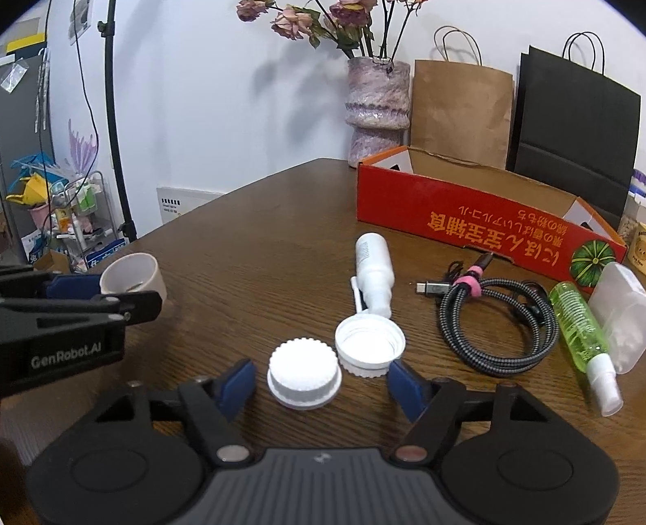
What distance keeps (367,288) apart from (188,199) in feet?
3.359

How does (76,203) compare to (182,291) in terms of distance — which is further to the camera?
(76,203)

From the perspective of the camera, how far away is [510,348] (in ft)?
0.596

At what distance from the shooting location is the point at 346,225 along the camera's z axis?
1.146 ft

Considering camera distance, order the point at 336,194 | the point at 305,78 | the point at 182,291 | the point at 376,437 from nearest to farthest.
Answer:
the point at 376,437 → the point at 182,291 → the point at 336,194 → the point at 305,78

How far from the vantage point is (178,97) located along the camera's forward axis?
0.860m

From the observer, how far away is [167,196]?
1.093 metres

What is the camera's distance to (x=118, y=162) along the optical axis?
61.6 cm

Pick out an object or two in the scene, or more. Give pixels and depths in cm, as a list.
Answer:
- upturned cap (370,345): 16.6 cm
- ribbed white cap (303,377): 14.5 cm

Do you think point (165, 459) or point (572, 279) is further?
point (572, 279)

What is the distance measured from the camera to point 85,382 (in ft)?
0.475

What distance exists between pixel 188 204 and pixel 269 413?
107.0 cm

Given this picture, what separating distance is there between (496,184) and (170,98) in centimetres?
104.3

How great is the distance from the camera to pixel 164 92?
2.874ft

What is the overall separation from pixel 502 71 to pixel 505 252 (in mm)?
423

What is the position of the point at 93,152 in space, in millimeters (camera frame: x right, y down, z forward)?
(-1250, -643, 1234)

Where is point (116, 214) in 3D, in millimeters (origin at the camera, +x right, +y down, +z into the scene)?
(-1121, -290, 1369)

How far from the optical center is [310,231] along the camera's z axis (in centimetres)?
33.3
